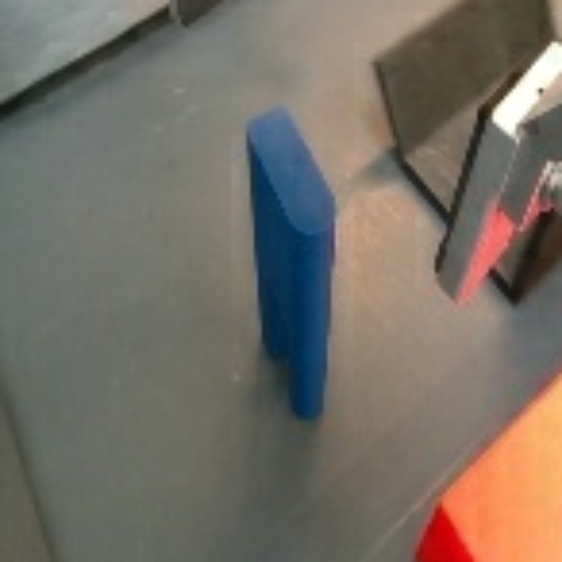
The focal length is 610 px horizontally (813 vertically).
From the camera, how far is pixel [510, 452] (inches)? A rough figure will do. Just the number. 8
How much more remote from the camera is pixel [352, 263] than pixel [344, 521] (inches)? A rough figure will do. Just the number. 2
What's the as-the-crow-flies distance from pixel [44, 317] to pixel [456, 548] (inches)? A rough figure will do. Just the number. 8
What is the true 3D distance from pixel [344, 521] to pixel [510, 452] (inches)? A rough figure will do. Just the number. 3
How far is pixel [367, 44] from where the picture was taken (inches)? A rough figure will do. Just the number. 14
What's the range from the camera to pixel [44, 317] (inches)? A rough figure will do. Just the number. 11
